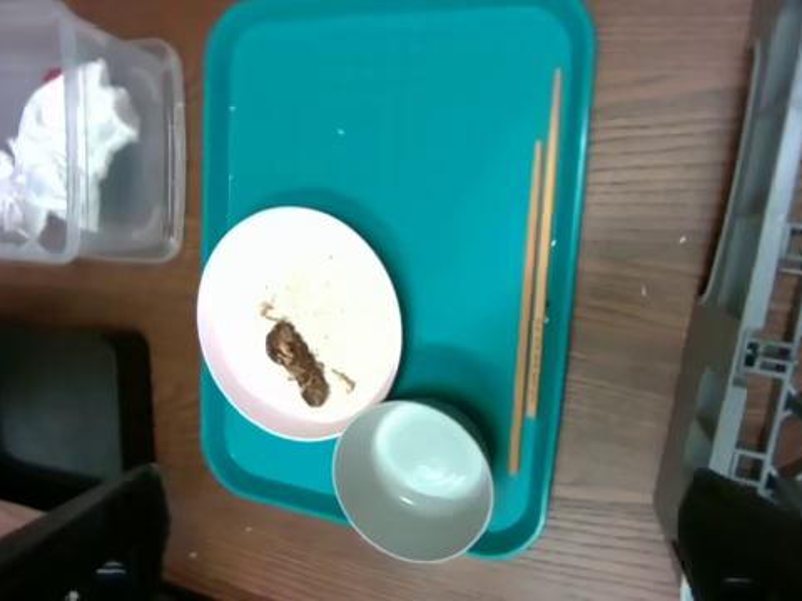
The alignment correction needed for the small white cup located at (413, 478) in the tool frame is 0.01 meters to the left and 0.24 meters down.
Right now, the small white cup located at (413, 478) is 0.35 meters from the gripper tips.
